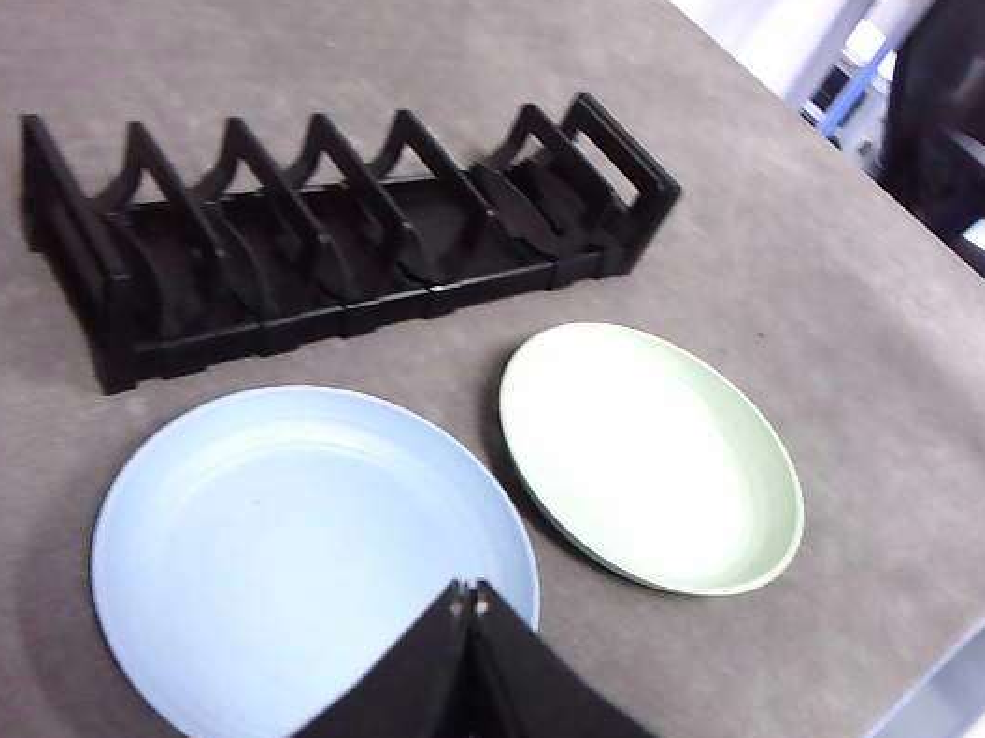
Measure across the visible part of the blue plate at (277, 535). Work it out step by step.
Physical size: about 19.4 cm
Edges: (108, 643), (478, 462)
Size in the image = sqrt((478 - 108)^2 + (643 - 462)^2) = 412 px
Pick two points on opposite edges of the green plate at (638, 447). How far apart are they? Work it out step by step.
Physical size: about 19.9 cm
Edges: (530, 340), (769, 580)
Size in the image = sqrt((769 - 530)^2 + (580 - 340)^2) = 339 px
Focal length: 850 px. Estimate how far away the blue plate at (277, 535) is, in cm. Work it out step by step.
Distance = focal length * physical size / size in the image = 850 * 19.4 / 412 = 40.0 cm
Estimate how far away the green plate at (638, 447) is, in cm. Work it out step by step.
Distance = focal length * physical size / size in the image = 850 * 19.9 / 339 = 49.9 cm
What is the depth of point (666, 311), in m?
0.639
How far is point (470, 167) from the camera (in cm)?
62.8
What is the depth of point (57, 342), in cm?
42.9
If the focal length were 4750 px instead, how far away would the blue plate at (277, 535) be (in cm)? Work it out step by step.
Distance = focal length * physical size / size in the image = 4750 * 19.4 / 412 = 223.7 cm
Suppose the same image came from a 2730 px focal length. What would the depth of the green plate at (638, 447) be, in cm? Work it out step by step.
Distance = focal length * physical size / size in the image = 2730 * 19.9 / 339 = 160.3 cm
